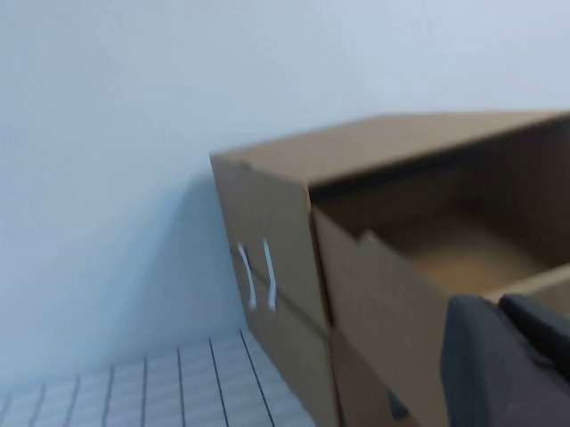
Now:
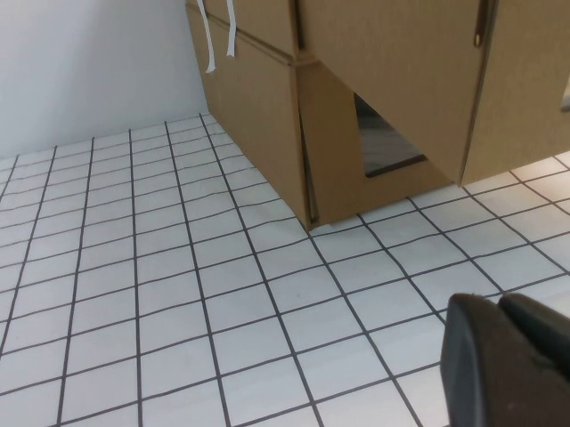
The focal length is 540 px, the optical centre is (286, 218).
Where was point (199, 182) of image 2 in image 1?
[242, 410]
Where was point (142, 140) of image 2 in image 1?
[189, 361]
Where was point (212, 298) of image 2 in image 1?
out of view
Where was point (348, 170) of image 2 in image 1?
[378, 415]
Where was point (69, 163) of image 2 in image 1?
[125, 387]
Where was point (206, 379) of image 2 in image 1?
out of view
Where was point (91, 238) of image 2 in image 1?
out of view
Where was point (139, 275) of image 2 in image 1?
out of view
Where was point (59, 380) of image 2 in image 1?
out of view
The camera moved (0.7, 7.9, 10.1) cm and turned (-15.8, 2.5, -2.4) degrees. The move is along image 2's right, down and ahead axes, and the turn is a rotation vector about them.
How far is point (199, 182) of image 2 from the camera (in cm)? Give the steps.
Match in image 1: (242, 410)
Lens distortion: small
Without the rotation = (242, 410) rotated by (15.8, -2.5, 2.4) degrees = (217, 252)
Shift in y = 252 - 182 = 70 px
Pixels from centre = 252 - 218 = 34 px
Depth = (focal length · move down - pixels from centre · move ahead) / shift = (540 · 7.9 - 34 · 10.1) / 70 = (4266 - 343.4) / 70 = 3922.6 / 70 = 56.0 cm
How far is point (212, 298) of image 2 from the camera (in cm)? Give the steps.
Match in image 1: out of view, so can't triangulate
Depth ≈ 39.9 cm
